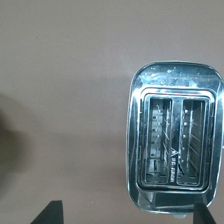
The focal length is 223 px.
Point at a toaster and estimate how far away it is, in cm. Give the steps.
Location: (175, 142)
Opposite edges: (169, 213), (179, 61)
Span in the image = sqrt((179 - 169)^2 + (213 - 61)^2) = 152 px
Actual span: about 24.7 cm
Depth = focal length * actual span / span in the image = 223 * 24.7 / 152 = 36.2 cm
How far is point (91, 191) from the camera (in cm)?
55.5
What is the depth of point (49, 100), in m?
0.53
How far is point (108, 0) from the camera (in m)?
0.51
